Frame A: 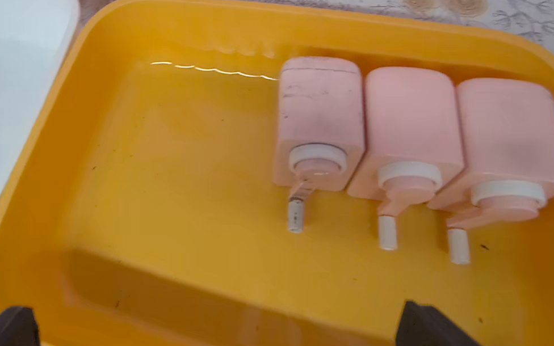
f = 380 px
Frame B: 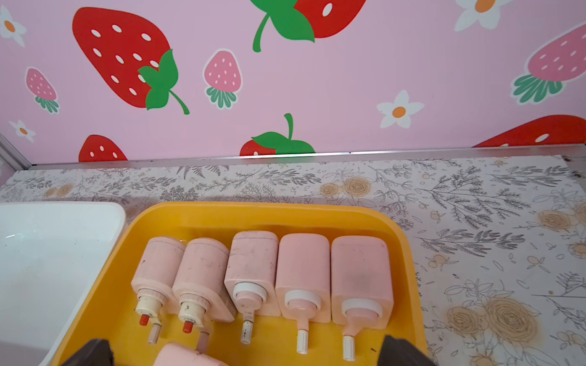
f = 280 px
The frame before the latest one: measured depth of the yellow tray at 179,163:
31.7 centimeters
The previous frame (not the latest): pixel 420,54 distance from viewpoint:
30.0 centimeters
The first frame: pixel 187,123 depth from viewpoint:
32.9 centimeters
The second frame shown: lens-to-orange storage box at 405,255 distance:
29.2 centimeters
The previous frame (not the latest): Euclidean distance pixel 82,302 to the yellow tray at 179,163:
12.0 centimeters
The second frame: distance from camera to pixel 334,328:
32.0 centimeters
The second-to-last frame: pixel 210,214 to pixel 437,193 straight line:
16.0 centimeters
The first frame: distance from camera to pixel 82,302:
27.6 centimeters
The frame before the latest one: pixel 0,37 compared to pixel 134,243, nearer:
pixel 134,243
